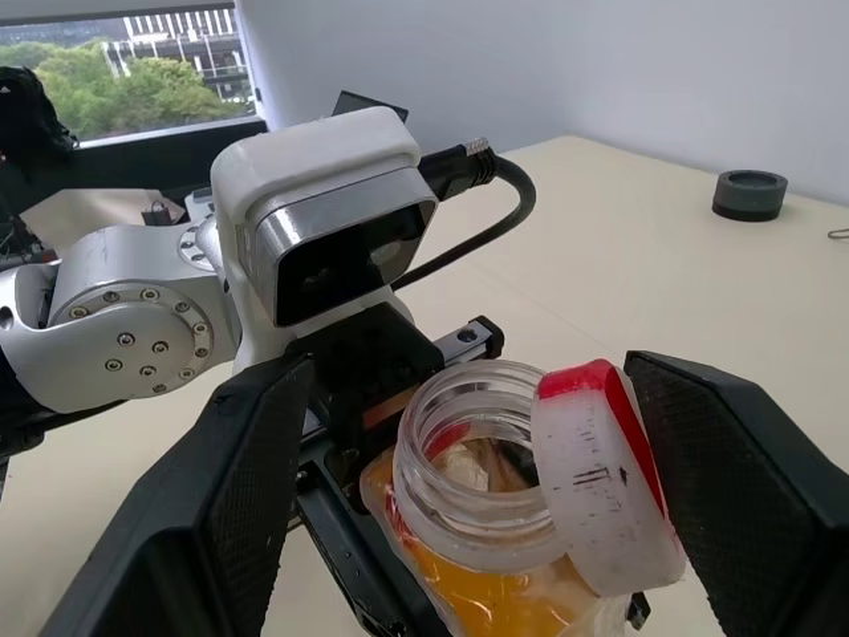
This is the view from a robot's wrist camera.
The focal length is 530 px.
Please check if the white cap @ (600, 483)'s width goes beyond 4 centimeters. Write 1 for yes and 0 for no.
0
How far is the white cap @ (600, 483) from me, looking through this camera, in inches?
3.3 inches.
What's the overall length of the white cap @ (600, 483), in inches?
1.5 inches.
